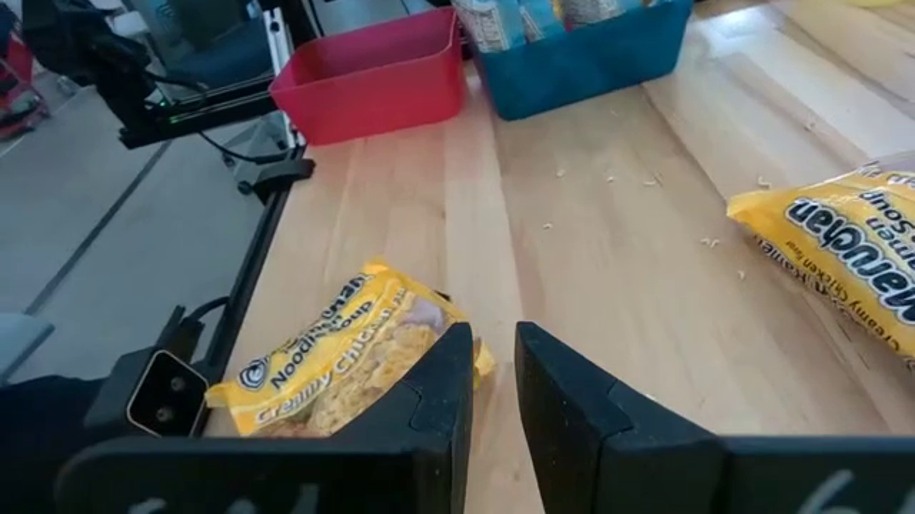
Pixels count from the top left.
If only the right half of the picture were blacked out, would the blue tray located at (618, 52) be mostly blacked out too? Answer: yes
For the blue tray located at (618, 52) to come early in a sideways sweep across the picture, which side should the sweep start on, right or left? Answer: right
